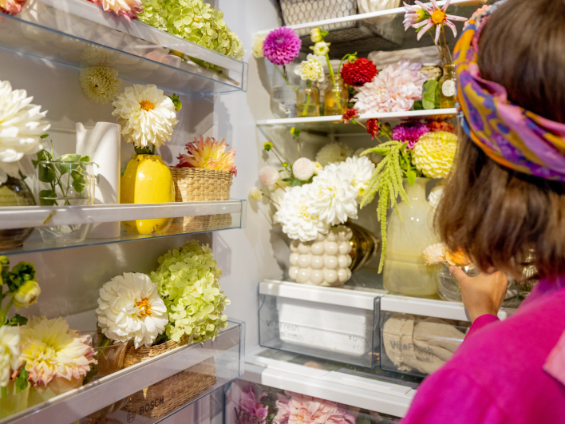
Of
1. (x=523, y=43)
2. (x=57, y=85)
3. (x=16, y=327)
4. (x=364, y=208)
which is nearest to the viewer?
(x=523, y=43)

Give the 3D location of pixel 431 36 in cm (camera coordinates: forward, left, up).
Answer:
(152, -40, 47)

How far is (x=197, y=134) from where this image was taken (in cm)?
143

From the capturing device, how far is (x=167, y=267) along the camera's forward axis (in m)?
1.23

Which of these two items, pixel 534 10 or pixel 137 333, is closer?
pixel 534 10

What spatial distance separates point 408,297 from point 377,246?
292 mm

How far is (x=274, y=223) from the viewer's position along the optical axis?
69.7 inches

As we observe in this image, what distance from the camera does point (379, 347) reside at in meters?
1.51

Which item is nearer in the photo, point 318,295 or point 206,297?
point 206,297

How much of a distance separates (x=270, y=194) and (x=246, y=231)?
0.52 feet

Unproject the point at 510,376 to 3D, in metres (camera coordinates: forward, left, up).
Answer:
(0.53, -0.21, -0.15)

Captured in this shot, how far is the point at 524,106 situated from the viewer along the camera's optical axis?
60 cm

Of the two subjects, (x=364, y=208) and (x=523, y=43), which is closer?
(x=523, y=43)

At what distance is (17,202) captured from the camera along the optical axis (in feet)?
2.60

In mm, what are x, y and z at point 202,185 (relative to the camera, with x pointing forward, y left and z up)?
(1220, 180, 58)

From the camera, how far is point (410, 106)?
1485 millimetres

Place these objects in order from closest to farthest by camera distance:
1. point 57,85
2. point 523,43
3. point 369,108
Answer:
point 523,43 → point 57,85 → point 369,108

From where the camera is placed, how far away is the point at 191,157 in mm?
1256

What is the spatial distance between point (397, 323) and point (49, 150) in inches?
37.8

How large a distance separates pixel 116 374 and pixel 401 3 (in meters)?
1.21

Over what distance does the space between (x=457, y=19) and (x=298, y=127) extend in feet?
1.90

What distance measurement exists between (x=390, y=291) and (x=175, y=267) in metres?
0.63

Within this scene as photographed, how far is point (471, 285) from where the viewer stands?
1.19m
